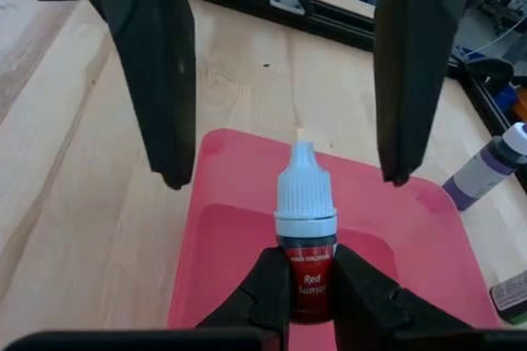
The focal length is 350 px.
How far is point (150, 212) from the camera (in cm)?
24.5
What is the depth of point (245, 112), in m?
0.346
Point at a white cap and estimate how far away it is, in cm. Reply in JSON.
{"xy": [306, 212], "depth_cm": 9.5}
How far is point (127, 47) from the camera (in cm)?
7.9
